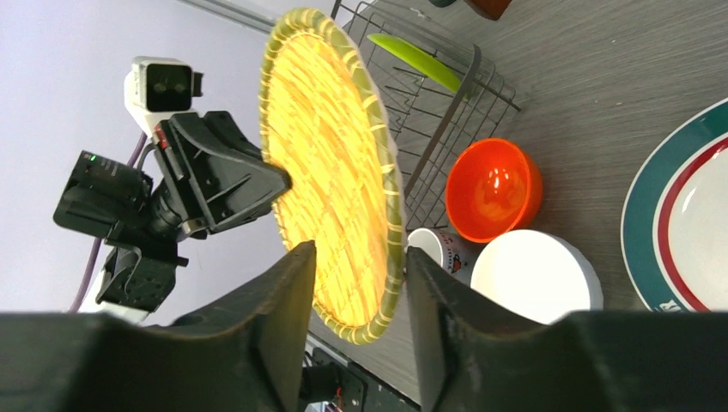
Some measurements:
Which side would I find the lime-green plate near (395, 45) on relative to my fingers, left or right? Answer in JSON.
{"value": "right"}
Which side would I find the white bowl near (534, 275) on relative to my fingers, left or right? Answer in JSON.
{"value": "right"}
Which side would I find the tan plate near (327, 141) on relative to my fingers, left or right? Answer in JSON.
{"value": "left"}
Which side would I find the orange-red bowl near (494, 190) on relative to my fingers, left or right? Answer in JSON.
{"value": "right"}
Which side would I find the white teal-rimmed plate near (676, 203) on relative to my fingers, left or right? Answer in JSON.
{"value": "right"}
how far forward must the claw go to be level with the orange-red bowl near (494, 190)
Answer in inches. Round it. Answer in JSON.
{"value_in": 8}
